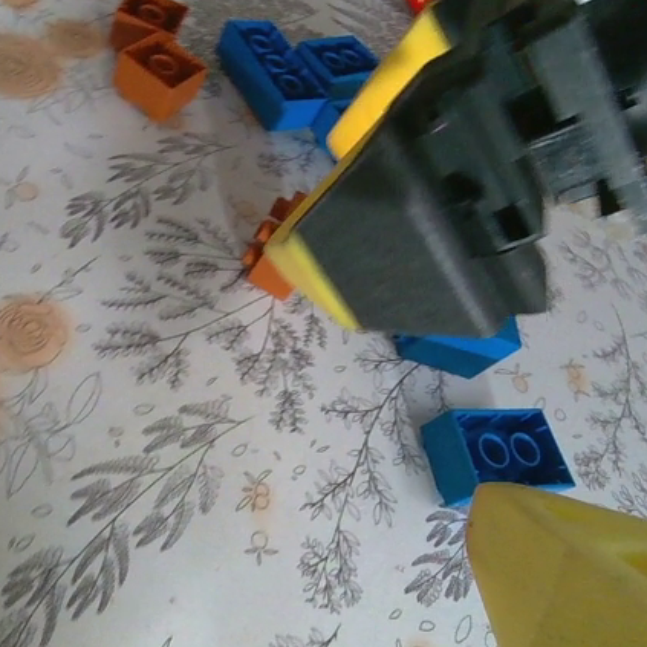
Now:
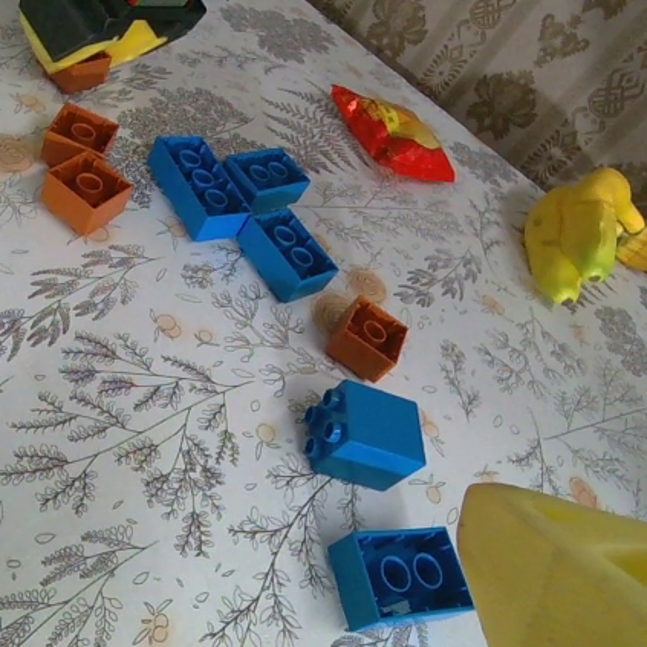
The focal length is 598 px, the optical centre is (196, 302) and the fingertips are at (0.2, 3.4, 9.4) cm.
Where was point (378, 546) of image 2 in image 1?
[471, 427]
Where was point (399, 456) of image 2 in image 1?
[492, 339]
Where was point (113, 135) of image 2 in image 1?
[182, 19]
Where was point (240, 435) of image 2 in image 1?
[327, 319]
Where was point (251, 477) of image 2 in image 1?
[340, 360]
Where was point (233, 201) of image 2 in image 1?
[308, 86]
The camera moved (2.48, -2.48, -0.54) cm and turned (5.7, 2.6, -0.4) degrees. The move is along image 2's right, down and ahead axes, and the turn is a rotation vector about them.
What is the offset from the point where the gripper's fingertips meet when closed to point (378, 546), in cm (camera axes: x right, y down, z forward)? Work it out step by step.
In image 1: (471, 427)
Lens distortion: small
Corrected for the turn = (471, 427) rotated by (-5.7, -2.6, 0.4) degrees = (444, 489)
Parallax in x = 444 - 378 = 66 px
Pixels from centre = 444 - 196 = 248 px
Depth = (focal length · move right - pixels from centre · move ahead) / parallax = (598 · 2.48 - 248 · (-0.54)) / 66 = (1483.04 - (-133.92)) / 66 = 1616.96 / 66 = 24.5 cm
Right of the camera ≈ 7.5 cm
Down from the camera ≈ 10.1 cm
From the fingertips = (right, down, depth) - fingertips = (7.5, 10.1, 24.5) - (0.2, 3.4, 9.4) = (7.3, 6.7, 15.1) cm
Between the fingers? no
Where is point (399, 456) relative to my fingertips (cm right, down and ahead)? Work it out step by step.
In image 1: (492, 339)
Lens distortion: small
Corrected for the turn = (492, 339) rotated by (-5.7, -2.6, 0.4) degrees = (462, 400)
Parallax in x = 462 - 399 = 63 px
Pixels from centre = 462 - 196 = 266 px
Depth = (focal length · move right - pixels from centre · move ahead) / parallax = (598 · 2.48 - 266 · (-0.54)) / 63 = (1483.04 - (-143.64)) / 63 = 1626.68 / 63 = 25.8 cm
Right of the camera = (x - centre x) · depth / focal length = (399 - 196) · 25.8 / 598 = 8.8 cm
Down from the camera = (y - centre y) · depth / focal length = (456 - 302) · 25.8 / 598 = 6.6 cm
From the fingertips = (right, down, depth) - fingertips = (8.8, 6.6, 25.8) - (0.2, 3.4, 9.4) = (8.6, 3.2, 16.4) cm
Between the fingers? no
